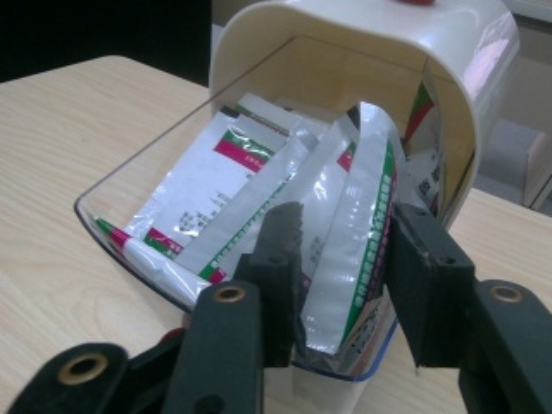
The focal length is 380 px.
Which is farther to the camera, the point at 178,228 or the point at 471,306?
the point at 178,228

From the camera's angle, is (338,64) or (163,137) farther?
(338,64)

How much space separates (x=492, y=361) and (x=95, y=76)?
2.009 ft

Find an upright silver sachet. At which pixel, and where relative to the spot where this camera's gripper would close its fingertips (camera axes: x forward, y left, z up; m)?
(357, 233), offset (-0.017, -0.002, 0.000)

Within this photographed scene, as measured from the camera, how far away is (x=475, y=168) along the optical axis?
0.426 feet

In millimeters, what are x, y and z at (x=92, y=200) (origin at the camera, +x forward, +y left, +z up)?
(146, 68, 2)

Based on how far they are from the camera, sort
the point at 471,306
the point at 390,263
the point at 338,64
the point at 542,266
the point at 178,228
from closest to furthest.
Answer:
the point at 471,306 < the point at 390,263 < the point at 178,228 < the point at 338,64 < the point at 542,266

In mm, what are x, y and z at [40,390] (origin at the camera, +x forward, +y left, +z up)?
(54, 32, -25)

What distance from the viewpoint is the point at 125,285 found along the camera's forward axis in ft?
0.958

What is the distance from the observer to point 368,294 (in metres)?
0.091

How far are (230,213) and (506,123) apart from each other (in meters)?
2.276

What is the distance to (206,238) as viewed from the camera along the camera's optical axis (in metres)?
0.125

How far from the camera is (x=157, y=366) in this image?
0.215 feet

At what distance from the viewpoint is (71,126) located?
1.483 feet

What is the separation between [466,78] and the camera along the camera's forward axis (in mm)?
124

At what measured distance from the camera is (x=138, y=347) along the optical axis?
255 millimetres

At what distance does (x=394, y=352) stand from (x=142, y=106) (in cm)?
42.4

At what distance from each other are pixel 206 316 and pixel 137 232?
109 mm
